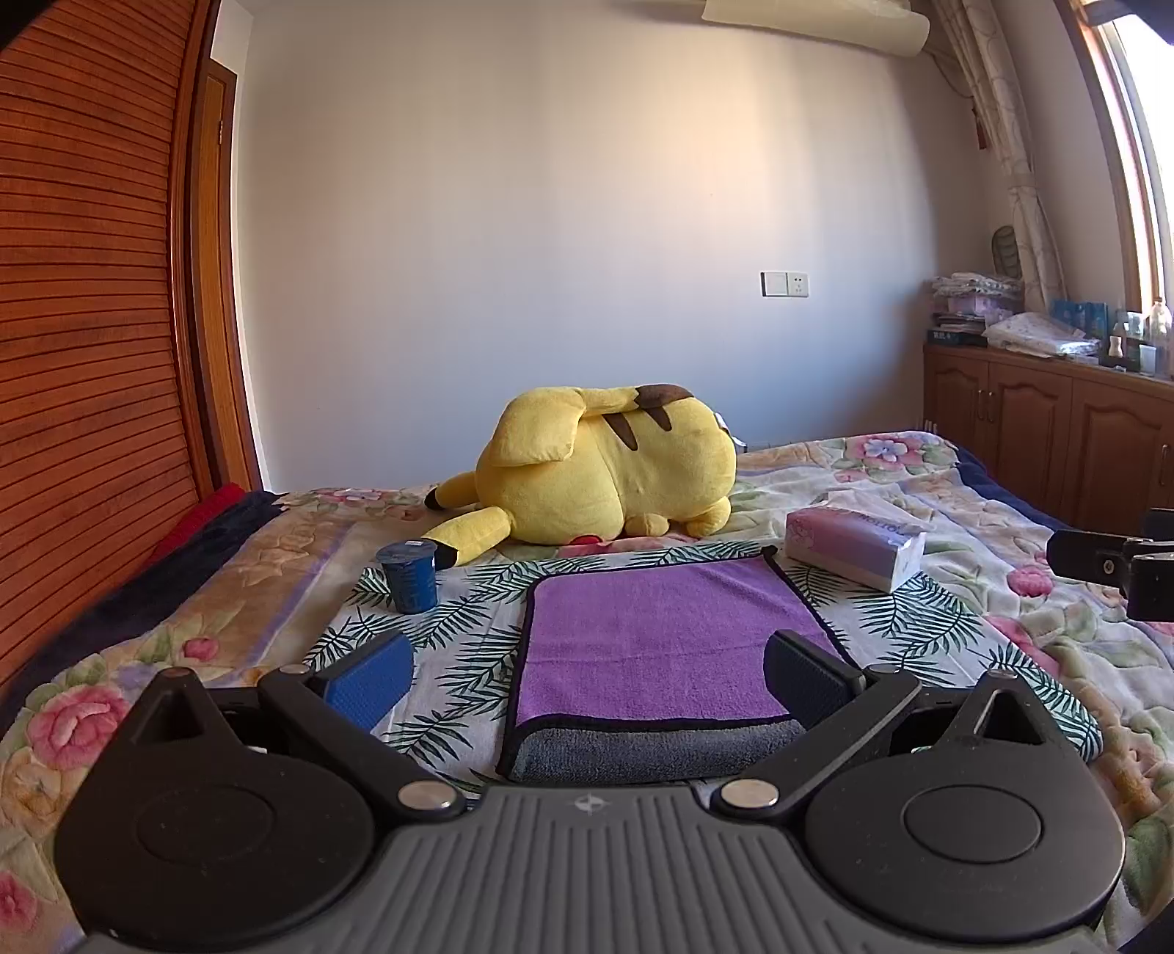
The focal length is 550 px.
How far off is the blue cup from whoever took this picture (centimetres)? Digits only. -> 54.9
What would a ruler say the blue cup is, lengthwise (centimetres)? Digits only. -> 7.9
Depth-wise, which is further back, the purple towel or the yellow plush toy? -> yellow plush toy
depth of the tissue pack
Report lengths in centimetres. Digits only. -> 55.1
